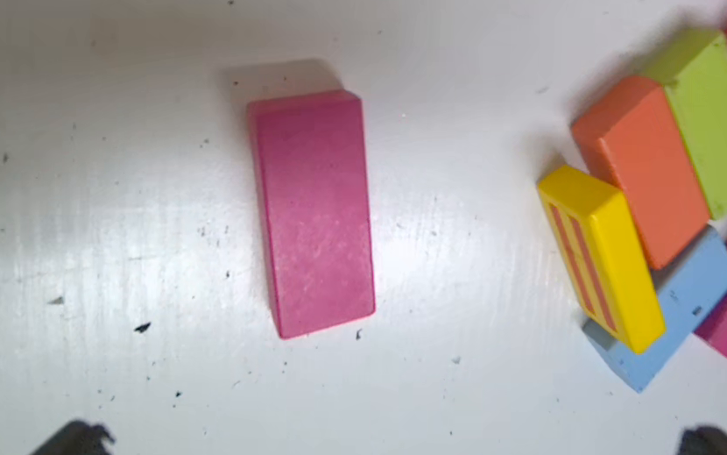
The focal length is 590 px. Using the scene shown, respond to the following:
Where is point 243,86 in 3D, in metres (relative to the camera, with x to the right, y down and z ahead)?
(-0.031, -0.035, 0.153)

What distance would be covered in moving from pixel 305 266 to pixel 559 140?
95 millimetres

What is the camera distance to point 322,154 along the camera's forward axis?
0.15m

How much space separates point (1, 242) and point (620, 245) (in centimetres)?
17.0

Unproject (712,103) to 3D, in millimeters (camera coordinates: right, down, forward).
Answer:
(121, -40, 192)

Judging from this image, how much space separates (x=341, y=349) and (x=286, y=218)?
0.06 meters

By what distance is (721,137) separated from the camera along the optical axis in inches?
7.79

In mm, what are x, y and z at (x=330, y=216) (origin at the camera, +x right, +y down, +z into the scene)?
(-8, -4, 157)

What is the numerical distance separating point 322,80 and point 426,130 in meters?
0.04

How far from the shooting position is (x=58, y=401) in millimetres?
168

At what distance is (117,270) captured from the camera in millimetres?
160

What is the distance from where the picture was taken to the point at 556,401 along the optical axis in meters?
0.23

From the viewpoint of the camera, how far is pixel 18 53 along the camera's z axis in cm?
13.4

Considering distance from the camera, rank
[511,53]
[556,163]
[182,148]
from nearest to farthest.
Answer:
[182,148] < [511,53] < [556,163]

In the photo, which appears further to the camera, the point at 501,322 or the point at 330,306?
the point at 501,322

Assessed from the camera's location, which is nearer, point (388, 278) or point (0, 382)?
point (0, 382)

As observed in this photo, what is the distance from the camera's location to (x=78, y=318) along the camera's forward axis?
0.529 feet

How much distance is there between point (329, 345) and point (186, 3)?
104mm

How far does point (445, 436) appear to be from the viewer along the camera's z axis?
0.22 meters

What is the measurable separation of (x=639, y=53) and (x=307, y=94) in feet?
0.39

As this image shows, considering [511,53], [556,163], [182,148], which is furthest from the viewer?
[556,163]

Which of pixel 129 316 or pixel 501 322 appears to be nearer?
pixel 129 316

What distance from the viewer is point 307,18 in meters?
0.15
